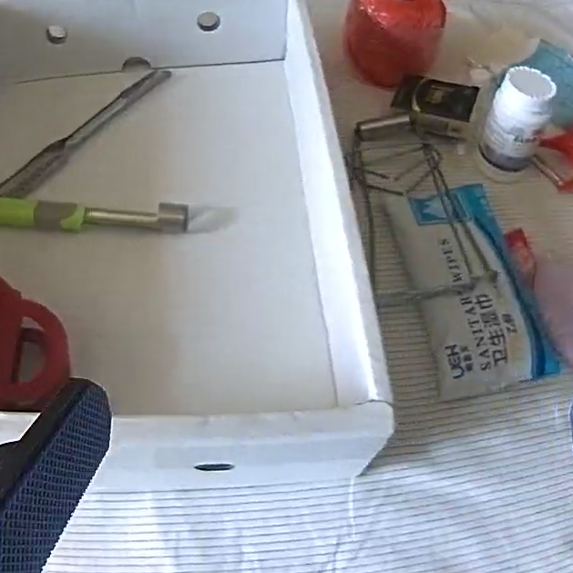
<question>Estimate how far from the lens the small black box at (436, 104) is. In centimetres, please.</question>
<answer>about 48.3 centimetres</answer>
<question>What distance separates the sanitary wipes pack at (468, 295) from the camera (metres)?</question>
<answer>about 0.368 metres</answer>
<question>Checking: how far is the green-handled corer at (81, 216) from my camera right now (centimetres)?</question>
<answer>about 38.7 centimetres</answer>
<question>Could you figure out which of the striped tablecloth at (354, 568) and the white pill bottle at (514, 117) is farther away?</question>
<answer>the white pill bottle</answer>
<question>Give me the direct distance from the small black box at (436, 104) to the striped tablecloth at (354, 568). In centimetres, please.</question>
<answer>about 37.3 centimetres</answer>
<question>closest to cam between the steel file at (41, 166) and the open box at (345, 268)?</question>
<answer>the open box</answer>
